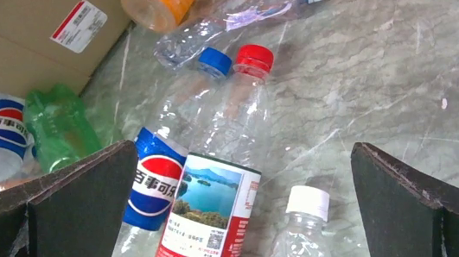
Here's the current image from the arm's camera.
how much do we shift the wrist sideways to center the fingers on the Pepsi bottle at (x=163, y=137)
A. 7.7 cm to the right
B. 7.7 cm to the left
B. 7.7 cm to the left
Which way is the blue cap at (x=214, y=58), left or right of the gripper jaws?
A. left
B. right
A. left
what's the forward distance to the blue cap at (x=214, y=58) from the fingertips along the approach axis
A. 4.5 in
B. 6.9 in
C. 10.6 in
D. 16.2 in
B. 6.9 in
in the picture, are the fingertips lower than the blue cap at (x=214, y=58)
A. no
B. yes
B. yes
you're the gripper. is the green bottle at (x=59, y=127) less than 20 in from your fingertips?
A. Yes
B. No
A. Yes
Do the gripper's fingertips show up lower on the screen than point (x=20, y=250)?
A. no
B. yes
A. no
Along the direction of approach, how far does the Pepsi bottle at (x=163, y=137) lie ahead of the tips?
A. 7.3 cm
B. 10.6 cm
B. 10.6 cm
